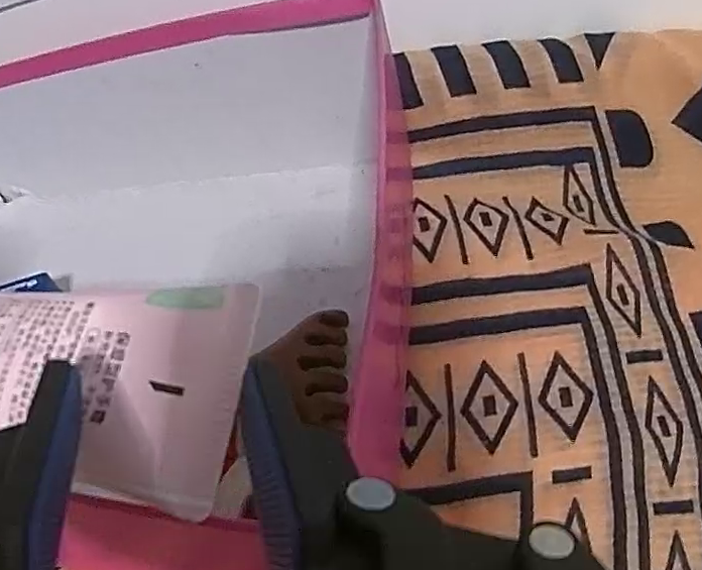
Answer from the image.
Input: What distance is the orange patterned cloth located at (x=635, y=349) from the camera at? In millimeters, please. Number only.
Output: 251
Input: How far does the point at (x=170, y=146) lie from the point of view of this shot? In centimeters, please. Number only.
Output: 35
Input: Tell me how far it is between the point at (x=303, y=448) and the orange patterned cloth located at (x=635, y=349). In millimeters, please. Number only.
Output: 205
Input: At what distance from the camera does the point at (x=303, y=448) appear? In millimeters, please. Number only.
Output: 95
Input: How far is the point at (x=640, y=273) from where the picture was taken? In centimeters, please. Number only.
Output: 27
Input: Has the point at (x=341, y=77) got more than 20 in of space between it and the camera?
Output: no
